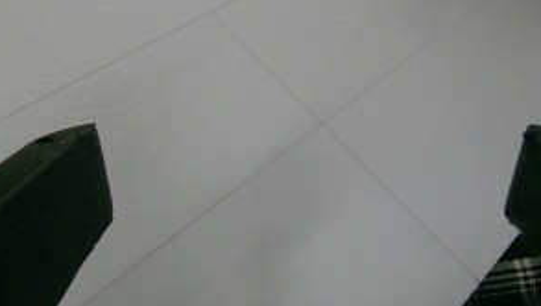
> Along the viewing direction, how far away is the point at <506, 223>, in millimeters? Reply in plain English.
The point at <506, 223> is at a depth of 199 mm.
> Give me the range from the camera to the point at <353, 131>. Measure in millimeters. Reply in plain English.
Along the camera's viewing axis, the point at <353, 131> is 211 mm out.
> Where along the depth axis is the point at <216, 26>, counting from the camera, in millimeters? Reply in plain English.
The range from the camera to the point at <216, 26> is 231 mm.
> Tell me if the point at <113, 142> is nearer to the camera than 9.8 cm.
No.
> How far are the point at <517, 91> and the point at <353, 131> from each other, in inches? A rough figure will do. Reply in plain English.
The real-world distance between the point at <517, 91> and the point at <353, 131> is approximately 5 in.
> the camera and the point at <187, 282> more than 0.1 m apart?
Yes.
